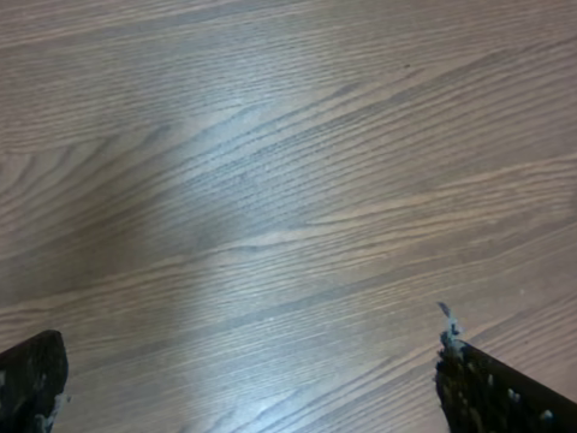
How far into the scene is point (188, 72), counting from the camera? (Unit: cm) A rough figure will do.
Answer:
35 centimeters
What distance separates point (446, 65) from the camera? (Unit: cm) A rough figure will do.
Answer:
41 centimeters
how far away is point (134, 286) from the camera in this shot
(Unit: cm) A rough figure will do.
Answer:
35 centimeters
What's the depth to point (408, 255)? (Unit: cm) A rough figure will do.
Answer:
42 centimeters
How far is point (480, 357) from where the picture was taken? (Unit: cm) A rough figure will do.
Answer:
8 centimeters
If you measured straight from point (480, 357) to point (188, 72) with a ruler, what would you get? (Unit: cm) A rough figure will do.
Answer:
33 centimeters
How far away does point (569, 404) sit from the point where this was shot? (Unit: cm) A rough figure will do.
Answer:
7 centimeters
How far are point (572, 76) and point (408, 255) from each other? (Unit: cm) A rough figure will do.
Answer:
27 centimeters
